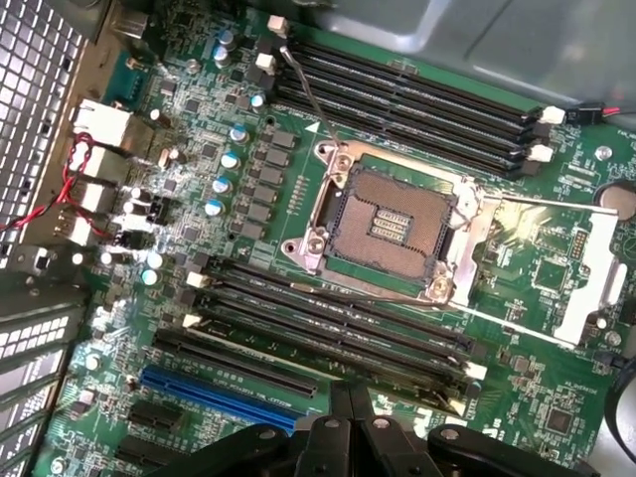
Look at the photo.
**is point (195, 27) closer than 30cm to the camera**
yes

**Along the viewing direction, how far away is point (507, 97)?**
roughly 21.1cm

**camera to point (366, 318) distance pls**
roughly 21.1cm

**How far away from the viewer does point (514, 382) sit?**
roughly 21.1cm

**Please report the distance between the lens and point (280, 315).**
roughly 21.2cm

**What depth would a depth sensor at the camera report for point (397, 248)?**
roughly 21.0cm

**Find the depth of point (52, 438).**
roughly 21.2cm

